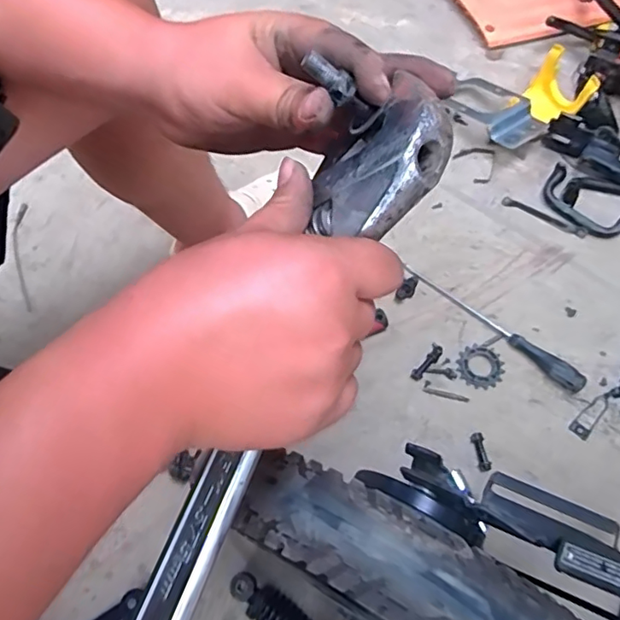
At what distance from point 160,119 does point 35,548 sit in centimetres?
23.1

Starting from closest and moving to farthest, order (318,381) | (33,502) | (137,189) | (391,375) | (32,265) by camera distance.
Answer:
(33,502)
(318,381)
(137,189)
(391,375)
(32,265)

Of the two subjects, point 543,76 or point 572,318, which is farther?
point 543,76

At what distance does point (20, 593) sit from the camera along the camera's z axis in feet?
0.561

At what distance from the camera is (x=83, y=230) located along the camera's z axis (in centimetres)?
93.4

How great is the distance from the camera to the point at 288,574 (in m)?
0.670

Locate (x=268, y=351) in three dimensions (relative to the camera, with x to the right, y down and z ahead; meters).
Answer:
(-0.015, 0.015, 0.206)

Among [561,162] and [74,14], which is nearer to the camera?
[74,14]

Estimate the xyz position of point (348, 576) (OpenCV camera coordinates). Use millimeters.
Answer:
(23, 159, 334)

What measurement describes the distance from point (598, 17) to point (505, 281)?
614mm

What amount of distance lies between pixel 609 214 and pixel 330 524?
77.9 cm

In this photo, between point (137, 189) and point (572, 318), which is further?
point (572, 318)

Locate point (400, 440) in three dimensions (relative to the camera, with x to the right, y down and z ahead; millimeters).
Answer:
(123, 175, 751)

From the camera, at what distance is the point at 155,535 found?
701mm

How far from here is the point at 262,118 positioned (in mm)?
280

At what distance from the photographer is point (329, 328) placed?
0.211 m

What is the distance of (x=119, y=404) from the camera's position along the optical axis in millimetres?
190

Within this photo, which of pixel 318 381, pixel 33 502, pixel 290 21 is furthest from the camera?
pixel 290 21

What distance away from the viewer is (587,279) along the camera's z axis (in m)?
0.851

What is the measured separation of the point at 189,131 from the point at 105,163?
0.946 ft

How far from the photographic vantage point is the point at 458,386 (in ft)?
2.547

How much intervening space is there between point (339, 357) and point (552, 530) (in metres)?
0.358

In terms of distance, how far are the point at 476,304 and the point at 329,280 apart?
0.669 meters
